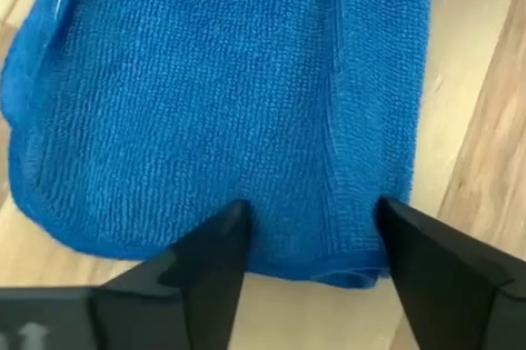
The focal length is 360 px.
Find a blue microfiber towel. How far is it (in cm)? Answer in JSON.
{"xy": [211, 82], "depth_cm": 11.0}
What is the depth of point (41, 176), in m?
0.106
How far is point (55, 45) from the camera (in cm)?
11.1
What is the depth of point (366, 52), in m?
0.107
